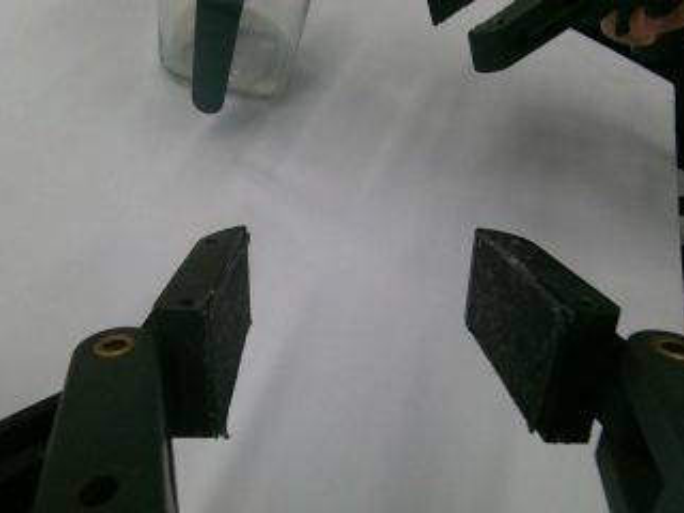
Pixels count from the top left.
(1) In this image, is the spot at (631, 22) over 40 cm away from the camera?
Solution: Nope
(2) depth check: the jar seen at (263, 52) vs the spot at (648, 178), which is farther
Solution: The spot at (648, 178)
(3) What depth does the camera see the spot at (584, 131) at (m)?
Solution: 0.340 m
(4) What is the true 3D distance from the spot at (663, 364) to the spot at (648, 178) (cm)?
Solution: 32.4 cm
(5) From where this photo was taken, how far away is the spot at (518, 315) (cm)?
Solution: 8.7 cm
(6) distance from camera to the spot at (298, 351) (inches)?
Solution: 7.7 in
